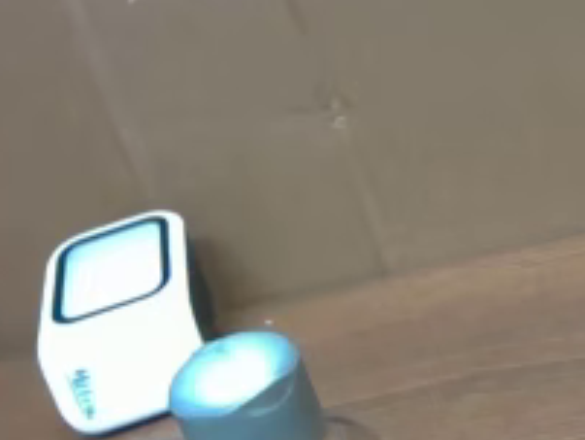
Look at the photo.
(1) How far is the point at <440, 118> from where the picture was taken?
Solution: Roughly 608mm from the viewpoint.
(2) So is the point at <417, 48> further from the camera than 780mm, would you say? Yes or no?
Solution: No
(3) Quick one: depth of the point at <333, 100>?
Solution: 625mm, roughly.
